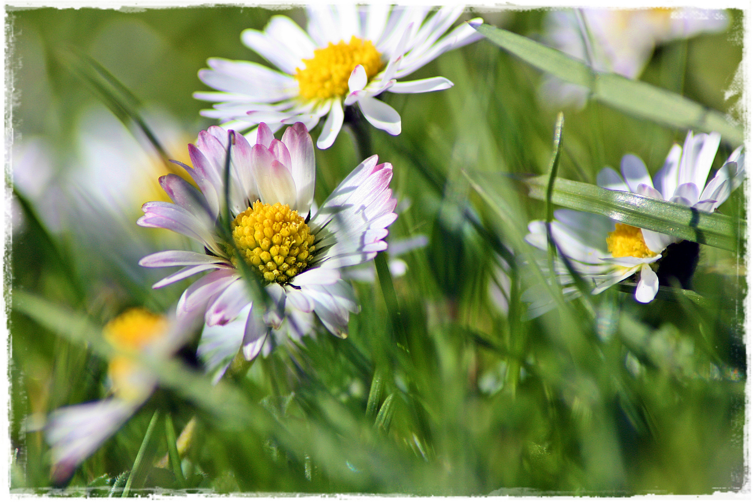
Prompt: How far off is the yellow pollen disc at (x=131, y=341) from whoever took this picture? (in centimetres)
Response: Around 5.9 cm.

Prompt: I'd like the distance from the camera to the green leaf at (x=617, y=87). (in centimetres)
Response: Roughly 5.0 cm from the viewpoint.

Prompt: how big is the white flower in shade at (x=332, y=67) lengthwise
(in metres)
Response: I'd guess 0.023 m.

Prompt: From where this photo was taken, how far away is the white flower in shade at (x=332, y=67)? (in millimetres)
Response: 53 mm from the camera.

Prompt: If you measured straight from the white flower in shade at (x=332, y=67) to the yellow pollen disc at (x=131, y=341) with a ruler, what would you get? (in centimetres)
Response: approx 3.0 cm

